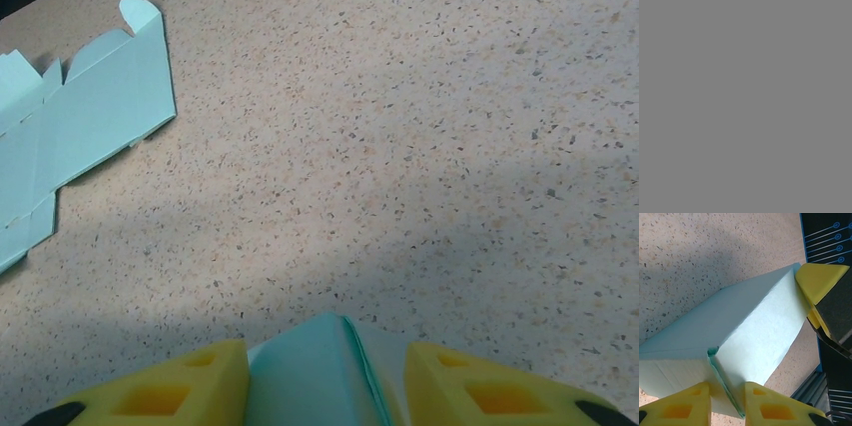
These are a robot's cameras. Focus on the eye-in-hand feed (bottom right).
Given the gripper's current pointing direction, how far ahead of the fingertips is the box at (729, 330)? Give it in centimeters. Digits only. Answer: 1.6
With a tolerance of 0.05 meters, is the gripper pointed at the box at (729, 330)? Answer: Yes.
